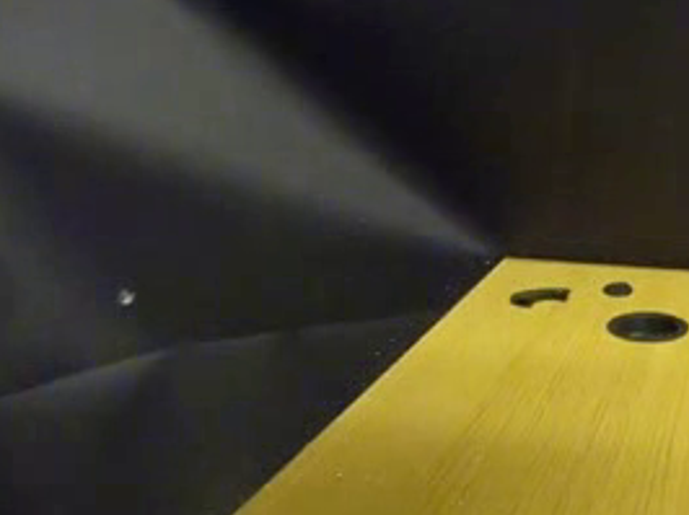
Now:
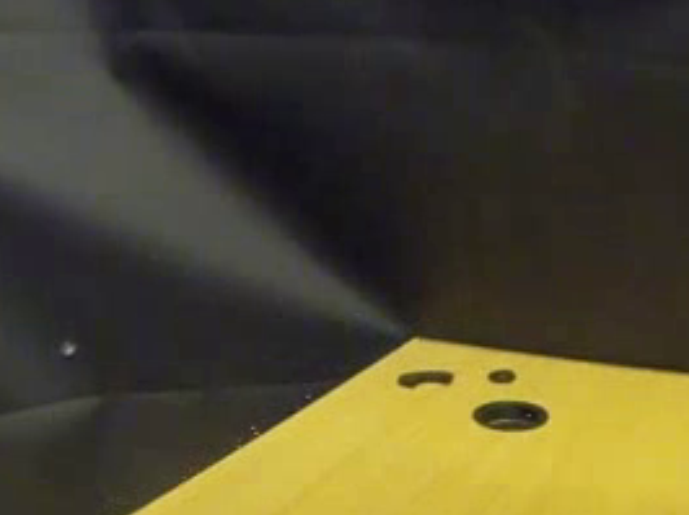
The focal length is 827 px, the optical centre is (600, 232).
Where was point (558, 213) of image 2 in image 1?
[687, 112]
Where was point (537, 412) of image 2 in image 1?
[672, 322]
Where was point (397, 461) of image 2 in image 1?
[562, 382]
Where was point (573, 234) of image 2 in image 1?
out of view
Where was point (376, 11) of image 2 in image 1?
out of view
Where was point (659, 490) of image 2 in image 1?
out of view
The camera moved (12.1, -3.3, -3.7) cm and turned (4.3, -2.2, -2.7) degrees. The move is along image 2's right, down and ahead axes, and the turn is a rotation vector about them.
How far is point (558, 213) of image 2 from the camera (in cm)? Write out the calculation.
Match in image 1: (687, 112)
Lens distortion: too large to triangulate
Depth ≈ 62.6 cm
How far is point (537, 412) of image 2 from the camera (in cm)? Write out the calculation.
Match in image 1: (672, 322)
Lens distortion: too large to triangulate
Depth ≈ 59.9 cm
